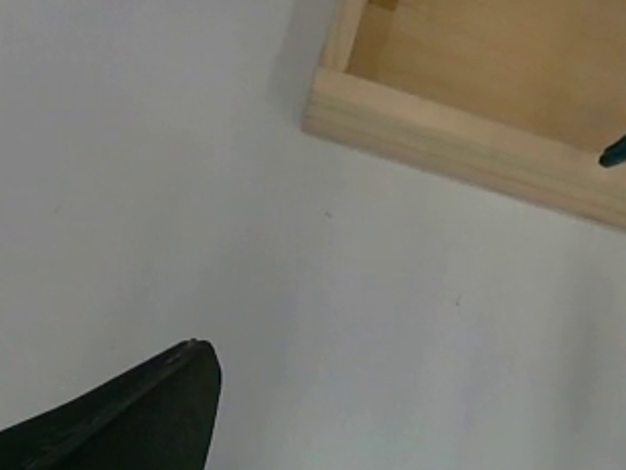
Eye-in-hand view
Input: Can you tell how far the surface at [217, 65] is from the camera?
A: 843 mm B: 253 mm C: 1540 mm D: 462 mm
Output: D
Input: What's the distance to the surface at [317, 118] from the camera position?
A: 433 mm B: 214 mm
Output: A
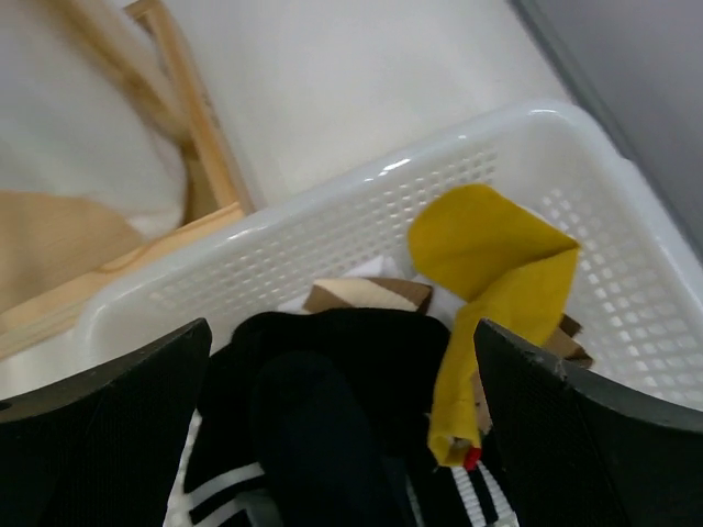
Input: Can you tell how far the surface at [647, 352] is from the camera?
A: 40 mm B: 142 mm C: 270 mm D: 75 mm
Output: C
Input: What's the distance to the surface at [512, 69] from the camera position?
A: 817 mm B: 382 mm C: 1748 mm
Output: B
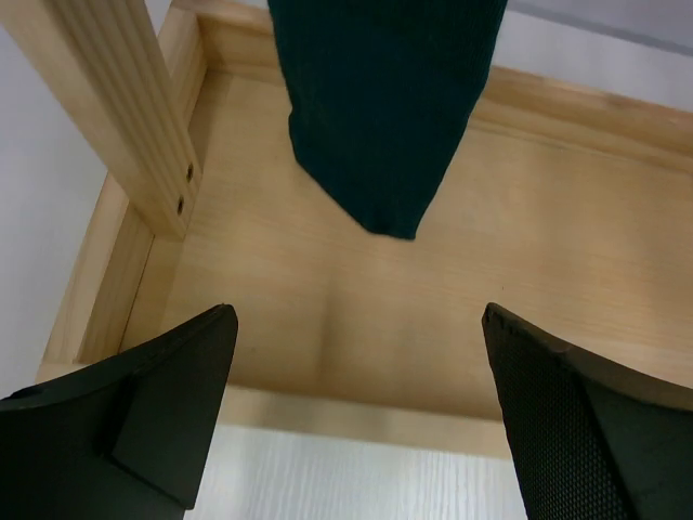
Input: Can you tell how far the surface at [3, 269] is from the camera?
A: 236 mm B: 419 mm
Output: A
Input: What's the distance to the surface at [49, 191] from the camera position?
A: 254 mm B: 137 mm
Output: A
